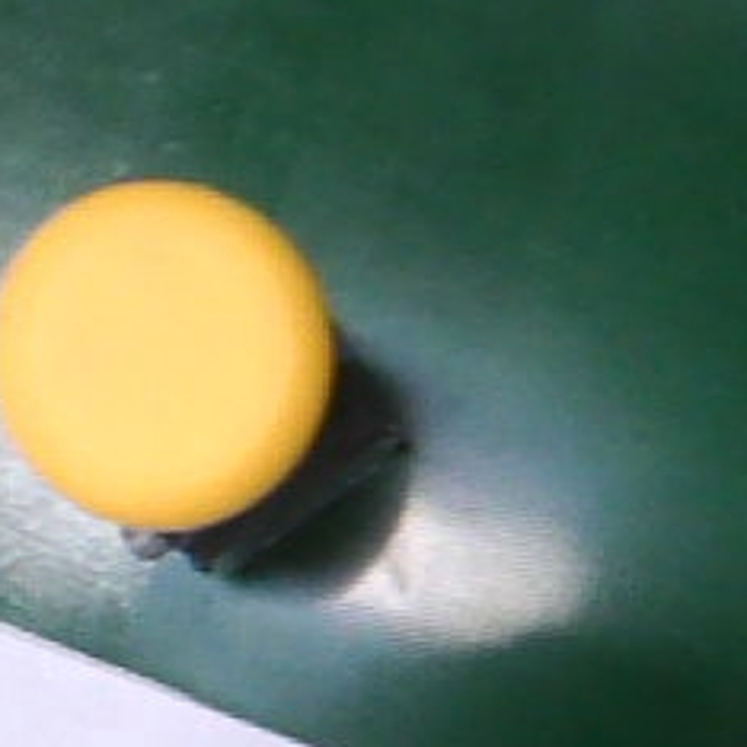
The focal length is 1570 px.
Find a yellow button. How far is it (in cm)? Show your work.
Location: (161, 355)
Edge pixels: (39, 229), (285, 475)
Span in the image = √((285 - 39)² + (475 - 229)²) = 348 px
True span ≈ 4.0 cm
Distance from the camera = focal length × true span / span in the image = 1570 × 4.0 / 348 = 18.0 cm
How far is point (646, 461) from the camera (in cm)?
23.8
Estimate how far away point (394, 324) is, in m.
0.243
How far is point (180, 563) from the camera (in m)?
0.245
